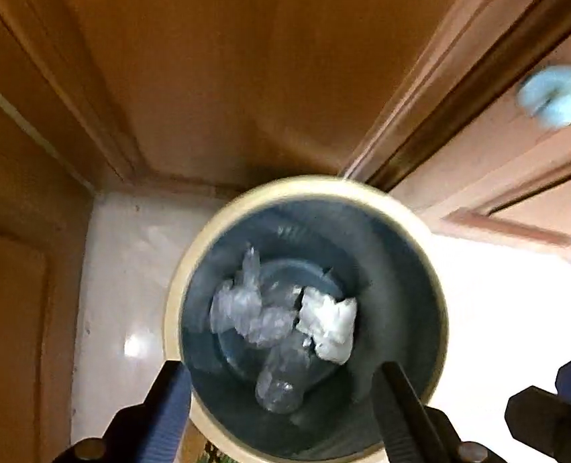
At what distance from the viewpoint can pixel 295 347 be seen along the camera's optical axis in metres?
0.475

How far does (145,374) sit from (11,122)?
353 mm

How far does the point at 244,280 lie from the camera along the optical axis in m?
0.466

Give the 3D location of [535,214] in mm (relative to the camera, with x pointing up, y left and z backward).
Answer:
(25, -274, -394)

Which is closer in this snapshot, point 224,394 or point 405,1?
point 405,1

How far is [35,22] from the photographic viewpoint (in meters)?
0.169

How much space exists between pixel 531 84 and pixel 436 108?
0.225ft

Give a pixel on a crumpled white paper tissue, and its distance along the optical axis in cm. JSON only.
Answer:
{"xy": [330, 325], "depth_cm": 47.2}

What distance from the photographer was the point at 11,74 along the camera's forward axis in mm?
216

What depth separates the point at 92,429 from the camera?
465 millimetres

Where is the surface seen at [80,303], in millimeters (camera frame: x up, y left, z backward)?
(-91, 272, -495)

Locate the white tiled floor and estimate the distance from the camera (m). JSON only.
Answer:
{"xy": [117, 297], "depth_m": 0.504}

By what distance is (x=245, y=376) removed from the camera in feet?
1.534

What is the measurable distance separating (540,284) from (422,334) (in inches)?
14.81

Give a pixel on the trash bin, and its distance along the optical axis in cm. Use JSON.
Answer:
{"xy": [439, 310], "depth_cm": 33.0}

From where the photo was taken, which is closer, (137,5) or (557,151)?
(137,5)

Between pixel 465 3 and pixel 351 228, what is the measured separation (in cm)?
26.3

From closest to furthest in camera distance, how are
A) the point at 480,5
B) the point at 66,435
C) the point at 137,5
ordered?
the point at 480,5 → the point at 137,5 → the point at 66,435

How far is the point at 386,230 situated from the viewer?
351 mm

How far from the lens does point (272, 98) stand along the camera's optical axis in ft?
0.801

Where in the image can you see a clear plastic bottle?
(282, 384)
